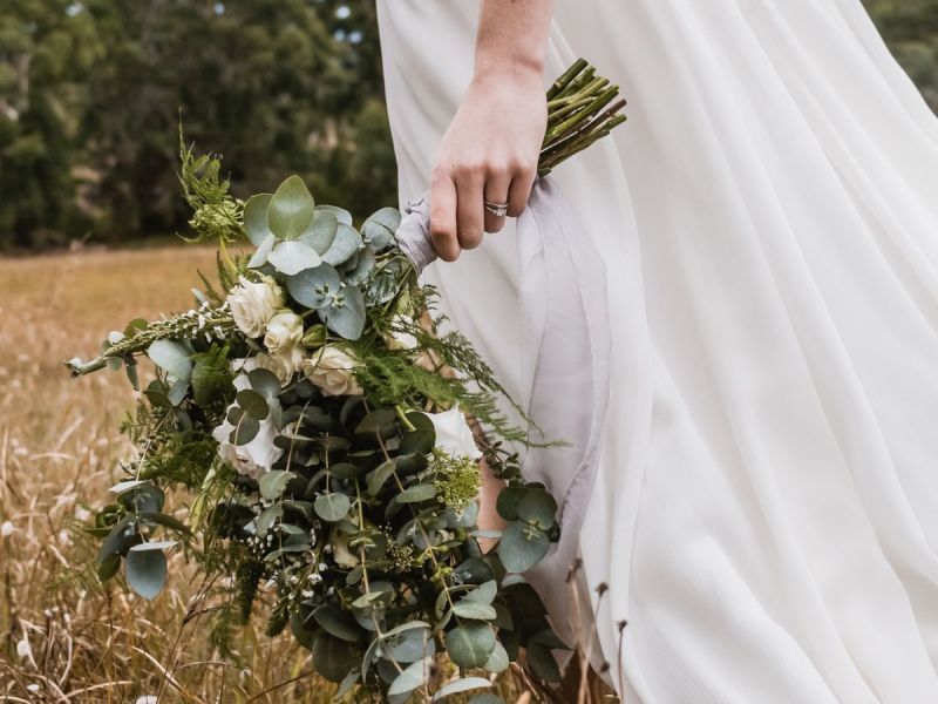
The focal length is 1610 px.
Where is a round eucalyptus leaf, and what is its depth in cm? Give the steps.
Pixel: (290, 209)
Edge pixels: (283, 238), (298, 176)
Size in pixels = √((298 - 283)² + (238 - 176)²) = 64 px
Real size ≈ 5.0 cm
Depth = focal length · real size / size in pixels = 1610 · 5.0 / 64 = 125.8 cm
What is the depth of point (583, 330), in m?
1.342
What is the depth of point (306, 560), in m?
1.254
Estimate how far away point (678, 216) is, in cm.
142.9
